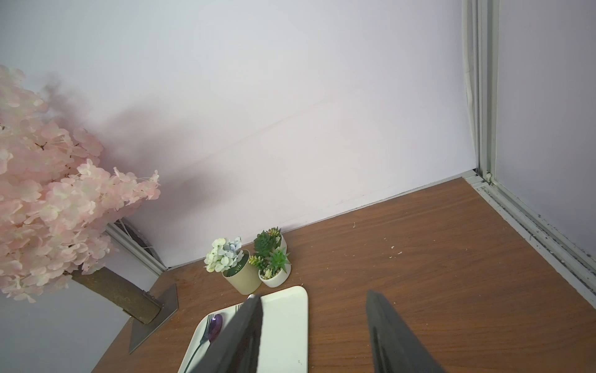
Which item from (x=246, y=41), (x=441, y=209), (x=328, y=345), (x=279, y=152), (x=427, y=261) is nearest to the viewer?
(x=328, y=345)

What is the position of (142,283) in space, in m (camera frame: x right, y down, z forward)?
(-0.651, 0.348, 0.813)

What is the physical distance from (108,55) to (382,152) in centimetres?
68.0

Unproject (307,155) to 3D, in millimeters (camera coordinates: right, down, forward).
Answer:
(-2, -81, 568)

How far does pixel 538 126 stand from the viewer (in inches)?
14.00

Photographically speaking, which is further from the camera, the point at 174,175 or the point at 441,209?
the point at 174,175

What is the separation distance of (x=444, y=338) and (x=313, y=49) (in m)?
0.534

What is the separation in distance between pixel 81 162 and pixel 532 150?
100.9 cm

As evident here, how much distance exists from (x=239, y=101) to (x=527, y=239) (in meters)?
0.632

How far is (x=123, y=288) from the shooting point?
1.942ft

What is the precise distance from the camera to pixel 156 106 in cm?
52.3

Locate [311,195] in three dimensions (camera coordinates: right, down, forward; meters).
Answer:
(0.010, 0.020, 0.628)

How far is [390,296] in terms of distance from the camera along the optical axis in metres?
0.385

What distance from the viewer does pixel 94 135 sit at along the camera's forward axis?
574mm

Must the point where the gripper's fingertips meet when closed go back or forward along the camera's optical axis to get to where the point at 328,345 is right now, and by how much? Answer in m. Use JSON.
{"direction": "forward", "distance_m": 0.276}

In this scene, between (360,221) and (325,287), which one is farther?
(360,221)

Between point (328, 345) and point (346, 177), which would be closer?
point (328, 345)

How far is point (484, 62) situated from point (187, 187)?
791mm

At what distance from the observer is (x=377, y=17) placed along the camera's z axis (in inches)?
16.17

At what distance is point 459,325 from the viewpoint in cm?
31.0

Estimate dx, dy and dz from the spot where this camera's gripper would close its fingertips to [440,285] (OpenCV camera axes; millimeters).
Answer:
(230, 108, 268)

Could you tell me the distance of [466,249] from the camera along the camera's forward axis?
0.390m

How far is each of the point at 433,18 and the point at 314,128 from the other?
0.309m

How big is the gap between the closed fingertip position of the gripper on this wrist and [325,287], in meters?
0.401

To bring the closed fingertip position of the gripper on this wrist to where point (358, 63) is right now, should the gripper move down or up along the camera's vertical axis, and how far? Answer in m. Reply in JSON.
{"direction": "up", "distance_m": 0.302}

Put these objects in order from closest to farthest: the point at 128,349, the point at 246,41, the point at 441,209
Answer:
the point at 246,41 < the point at 441,209 < the point at 128,349

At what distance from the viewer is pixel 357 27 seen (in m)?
0.421
